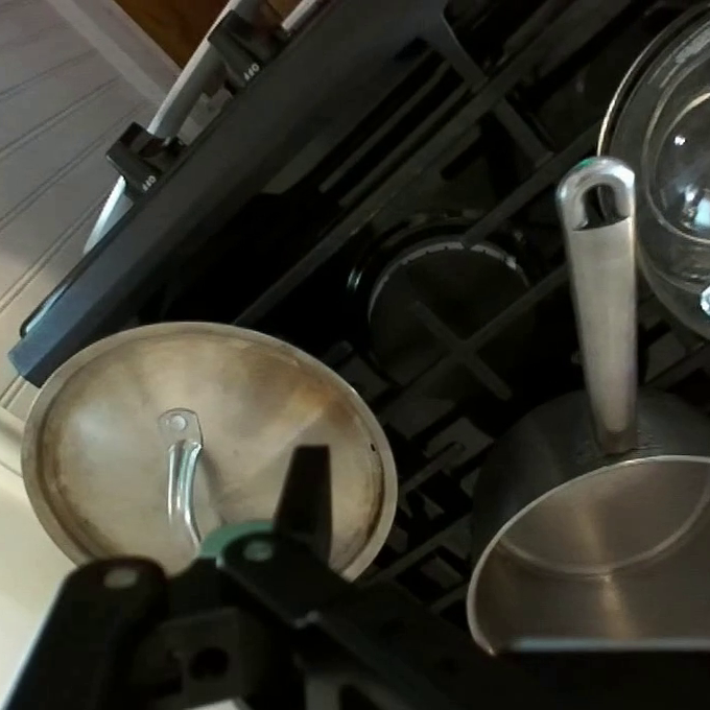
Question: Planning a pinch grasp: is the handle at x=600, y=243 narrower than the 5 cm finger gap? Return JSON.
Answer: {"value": true}

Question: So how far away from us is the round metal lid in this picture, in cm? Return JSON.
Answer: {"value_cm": 37.6}

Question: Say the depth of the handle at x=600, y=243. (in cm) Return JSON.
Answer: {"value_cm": 29.9}

